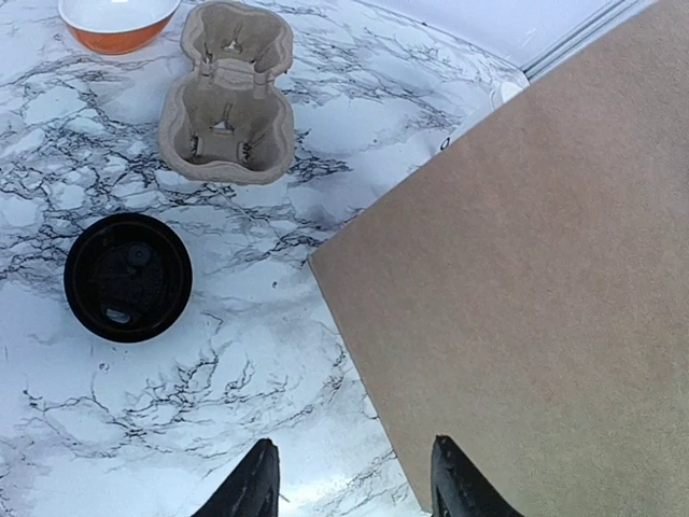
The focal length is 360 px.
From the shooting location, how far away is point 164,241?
230 millimetres

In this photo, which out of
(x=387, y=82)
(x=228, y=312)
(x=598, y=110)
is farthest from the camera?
(x=387, y=82)

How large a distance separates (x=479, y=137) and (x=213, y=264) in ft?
0.670

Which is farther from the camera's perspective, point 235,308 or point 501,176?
point 235,308

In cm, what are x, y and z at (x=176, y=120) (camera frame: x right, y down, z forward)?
(-12.7, -10.5, 22.9)

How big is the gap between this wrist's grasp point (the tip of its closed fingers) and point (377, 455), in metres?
0.214

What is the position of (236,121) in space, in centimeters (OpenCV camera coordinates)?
(-10.0, -12.5, 28.9)

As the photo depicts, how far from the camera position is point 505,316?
0.537ft

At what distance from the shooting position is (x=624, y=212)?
0.105 m

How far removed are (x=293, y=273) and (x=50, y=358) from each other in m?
0.200

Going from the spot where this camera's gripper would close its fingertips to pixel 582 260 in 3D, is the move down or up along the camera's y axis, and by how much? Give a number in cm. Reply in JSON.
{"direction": "up", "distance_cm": 5.5}

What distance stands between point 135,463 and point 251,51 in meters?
0.379

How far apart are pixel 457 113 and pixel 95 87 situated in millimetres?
456

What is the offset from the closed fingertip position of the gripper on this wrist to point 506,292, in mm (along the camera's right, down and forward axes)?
(72, -40, 66)

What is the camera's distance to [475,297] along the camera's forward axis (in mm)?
176

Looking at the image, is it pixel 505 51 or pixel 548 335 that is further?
pixel 505 51

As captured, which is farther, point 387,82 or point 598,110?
point 387,82

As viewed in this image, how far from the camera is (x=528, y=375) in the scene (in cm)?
16.0

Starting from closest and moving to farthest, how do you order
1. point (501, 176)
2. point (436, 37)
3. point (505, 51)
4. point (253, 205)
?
point (501, 176), point (253, 205), point (436, 37), point (505, 51)

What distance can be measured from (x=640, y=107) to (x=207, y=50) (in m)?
0.355

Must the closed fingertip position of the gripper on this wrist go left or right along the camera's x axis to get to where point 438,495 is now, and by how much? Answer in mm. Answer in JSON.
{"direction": "right", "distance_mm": 22}

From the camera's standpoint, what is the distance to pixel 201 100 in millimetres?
259

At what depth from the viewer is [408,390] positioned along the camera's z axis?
245 mm

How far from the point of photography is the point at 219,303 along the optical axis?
10.03 inches

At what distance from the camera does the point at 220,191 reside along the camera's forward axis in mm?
279

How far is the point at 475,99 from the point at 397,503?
56.7 centimetres

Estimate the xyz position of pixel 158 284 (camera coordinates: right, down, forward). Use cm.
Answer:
(-13.3, 1.3, 22.7)
